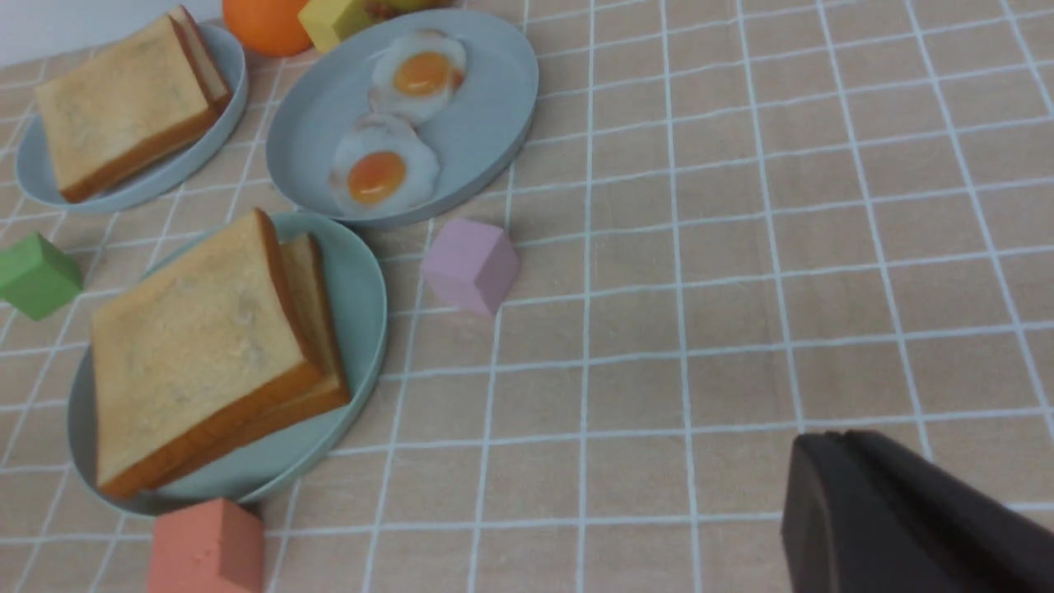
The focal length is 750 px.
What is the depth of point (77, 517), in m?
0.394
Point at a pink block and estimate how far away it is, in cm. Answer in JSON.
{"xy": [470, 266], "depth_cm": 37.7}
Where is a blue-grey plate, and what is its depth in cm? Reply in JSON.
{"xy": [473, 134], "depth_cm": 47.6}
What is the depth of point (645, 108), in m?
0.456
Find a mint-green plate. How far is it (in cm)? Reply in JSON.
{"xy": [243, 476], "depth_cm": 38.1}
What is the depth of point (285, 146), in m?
0.504
